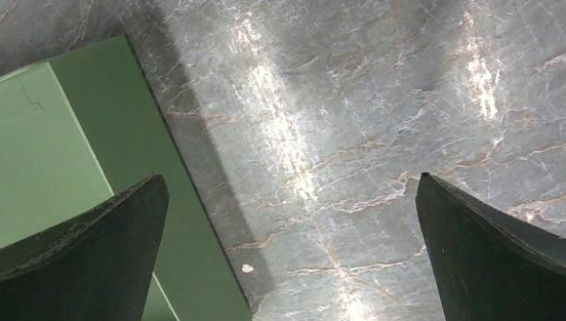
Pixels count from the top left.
<question>The surface at (471, 246) nearer to the lens than the surface at (244, 205)? (Y/N)</question>
<answer>Y</answer>
<question>Is the surface at (78, 221) nearer to the point the photo was taken from than the surface at (14, 166)? (Y/N)</question>
<answer>Y</answer>
<question>What is the depth separation between the surface at (84, 278) and the surface at (221, 3), the farther of the two?</question>
<answer>10.9 centimetres</answer>
<question>what is distance of the surface at (43, 155) to the camera</question>
<answer>26.4 centimetres</answer>
